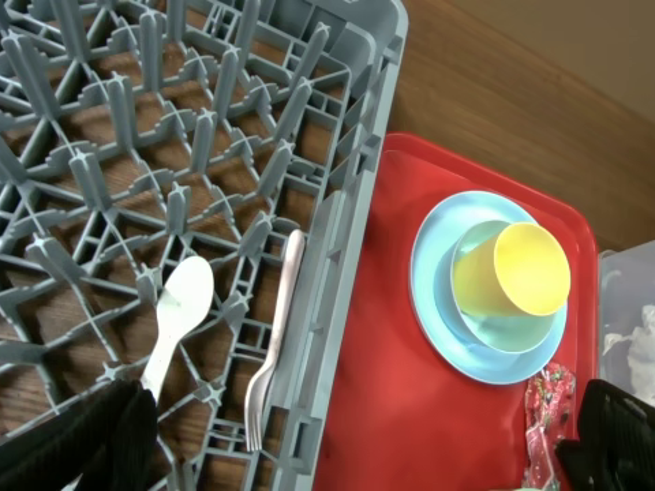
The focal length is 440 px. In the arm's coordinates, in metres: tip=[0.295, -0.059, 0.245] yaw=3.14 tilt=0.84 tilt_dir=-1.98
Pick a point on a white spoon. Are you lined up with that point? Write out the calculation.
White spoon: at (178, 321)
Spot straight below the gripper: (224, 388)
Error right in the image ≈ -0.036 m
Error up in the image ≈ 0.041 m
Image right, in the arm's axes = (cos(yaw), sin(yaw)) = (cos(3.14), sin(3.14)) = (-1.000, 0.002)
Image up, in the arm's axes = (-sin(yaw), cos(yaw)) = (-0.002, -1.000)
Move = error right × image right + error up × image up = -0.036 × (-1.000, 0.002) + 0.041 × (-0.002, -1.000) = (0.036, -0.041) m
Goal = tip + move = (0.295, -0.059) + (0.036, -0.041) = (0.331, -0.100) m
Distance to move = √(0.036² + (-0.041)²) = 0.055 m
Lined up (within 0.02 m)? 0.055 ≥ 0.02, so no
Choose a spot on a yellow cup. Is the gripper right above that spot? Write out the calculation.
Yellow cup: at (531, 266)
Spot straight below the gripper: (224, 388)
Error right in the image ≈ 0.214 m
Error up in the image ≈ 0.092 m
Image right, in the arm's axes = (cos(yaw), sin(yaw)) = (cos(3.14), sin(3.14)) = (-1.000, 0.002)
Image up, in the arm's axes = (-sin(yaw), cos(yaw)) = (-0.002, -1.000)
Move = error right × image right + error up × image up = 0.214 × (-1.000, 0.002) + 0.092 × (-0.002, -1.000) = (-0.214, -0.092) m
Goal = tip + move = (0.295, -0.059) + (-0.214, -0.092) = (0.081, -0.151) m
Distance to move = √((-0.214)² + (-0.092)²) = 0.233 m
Lined up (within 0.02 m)? 0.233 ≥ 0.02, so no
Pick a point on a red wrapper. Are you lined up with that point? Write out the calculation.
Red wrapper: at (551, 411)
Spot straight below the gripper: (224, 388)
Error right in the image ≈ 0.311 m
Error up in the image ≈ -0.022 m
Image right, in the arm's axes = (cos(yaw), sin(yaw)) = (cos(3.14), sin(3.14)) = (-1.000, 0.002)
Image up, in the arm's axes = (-sin(yaw), cos(yaw)) = (-0.002, -1.000)
Move = error right × image right + error up × image up = 0.311 × (-1.000, 0.002) + (-0.022) × (-0.002, -1.000) = (-0.311, 0.023) m
Goal = tip + move = (0.295, -0.059) + (-0.311, 0.023) = (-0.016, -0.036) m
Distance to move = √((-0.311)² + 0.023²) = 0.312 m
Lined up (within 0.02 m)? 0.312 ≥ 0.02, so no
